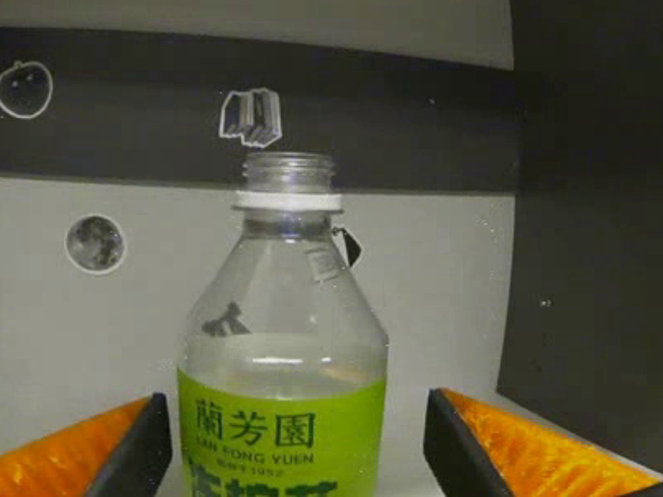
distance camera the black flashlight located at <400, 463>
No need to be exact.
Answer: There isn't a black flashlight in this view.
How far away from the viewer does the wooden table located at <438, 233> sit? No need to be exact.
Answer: I'd need a view that shows the wooden table, and this one doesn't.
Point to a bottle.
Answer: <283, 425>
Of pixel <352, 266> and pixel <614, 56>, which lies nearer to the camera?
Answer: Pixel <614, 56>, it seems.
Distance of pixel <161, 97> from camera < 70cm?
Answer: yes
